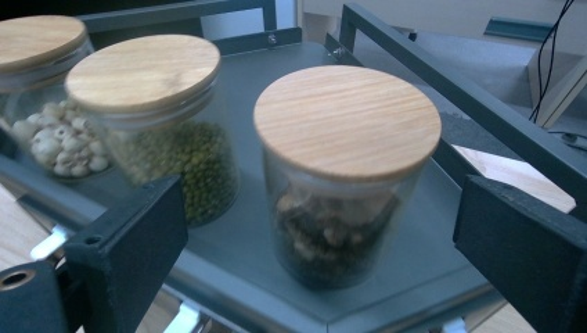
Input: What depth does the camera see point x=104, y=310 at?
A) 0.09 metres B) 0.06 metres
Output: B
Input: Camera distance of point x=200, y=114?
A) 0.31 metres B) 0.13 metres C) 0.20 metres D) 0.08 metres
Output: B
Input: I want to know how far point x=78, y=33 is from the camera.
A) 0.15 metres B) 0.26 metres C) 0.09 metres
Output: A
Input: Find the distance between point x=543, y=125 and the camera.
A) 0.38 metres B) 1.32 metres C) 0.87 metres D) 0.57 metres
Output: B
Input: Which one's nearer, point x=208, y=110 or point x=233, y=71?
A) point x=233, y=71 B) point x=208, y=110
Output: B
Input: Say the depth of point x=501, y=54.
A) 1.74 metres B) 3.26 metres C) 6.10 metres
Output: A
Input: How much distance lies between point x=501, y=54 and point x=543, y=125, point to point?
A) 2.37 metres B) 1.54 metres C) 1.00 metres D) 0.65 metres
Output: D
